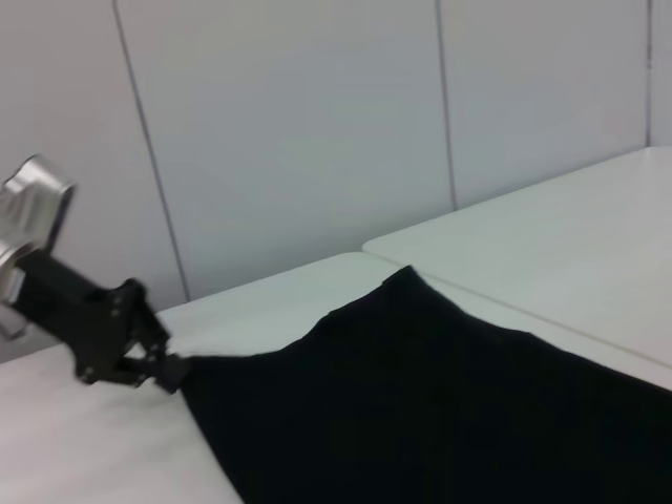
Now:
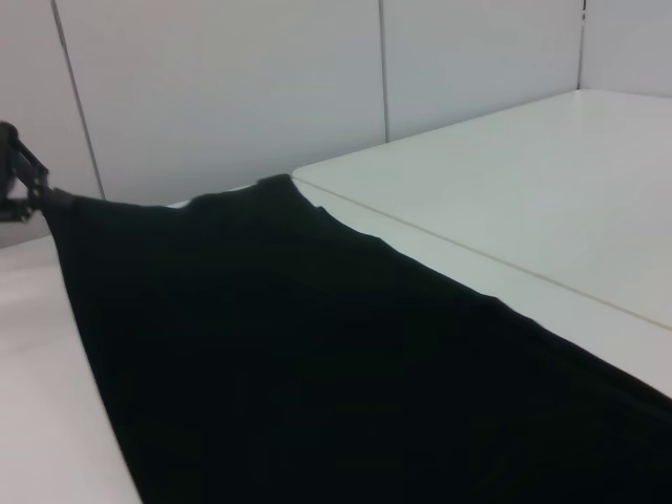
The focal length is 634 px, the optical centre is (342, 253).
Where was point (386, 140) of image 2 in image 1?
[455, 206]
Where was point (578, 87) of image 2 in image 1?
[647, 144]
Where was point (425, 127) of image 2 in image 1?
[491, 191]
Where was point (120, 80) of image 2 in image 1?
[196, 166]
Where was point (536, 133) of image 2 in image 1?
[608, 192]
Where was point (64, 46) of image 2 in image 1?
[145, 139]
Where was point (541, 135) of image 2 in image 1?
[614, 194]
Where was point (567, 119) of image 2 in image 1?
[639, 175]
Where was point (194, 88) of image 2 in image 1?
[265, 169]
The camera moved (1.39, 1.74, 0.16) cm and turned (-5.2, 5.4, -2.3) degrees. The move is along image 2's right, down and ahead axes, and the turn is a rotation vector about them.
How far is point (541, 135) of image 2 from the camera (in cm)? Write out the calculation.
Match in image 1: (614, 194)
Lens distortion: small
With the camera's turn undone = (614, 194) rotated by (5.2, -5.4, 2.3) degrees = (552, 148)
Parallax in y = 148 − 135 = 13 px
Pixels from centre = 148 − 253 = -105 px
Depth = (focal length × move down − pixels from centre × move ahead) ÷ parallax = (634 × 1.74 − (-105) × 0.16) ÷ 13 = (1103.16 − (-16.8)) ÷ 13 = 1119.96 ÷ 13 = 86.2 cm
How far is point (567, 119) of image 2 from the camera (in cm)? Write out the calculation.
Match in image 1: (639, 175)
Lens distortion: small
With the camera's turn undone = (639, 175) rotated by (5.2, -5.4, 2.3) degrees = (577, 131)
Parallax in y = 131 − 119 = 12 px
Pixels from centre = 131 − 253 = -122 px
Depth = (focal length × move down − pixels from centre × move ahead) ÷ parallax = (634 × 1.74 − (-122) × 0.16) ÷ 12 = (1103.16 − (-19.52)) ÷ 12 = 1122.68 ÷ 12 = 93.6 cm
